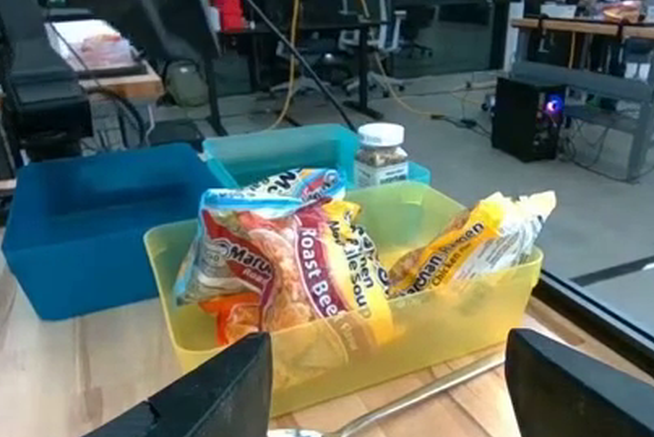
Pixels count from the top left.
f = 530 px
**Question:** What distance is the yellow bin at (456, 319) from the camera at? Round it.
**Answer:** 35 cm

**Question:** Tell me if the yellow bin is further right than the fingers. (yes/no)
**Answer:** yes

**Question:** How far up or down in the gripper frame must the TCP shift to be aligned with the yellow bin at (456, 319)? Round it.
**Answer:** down: 10 cm

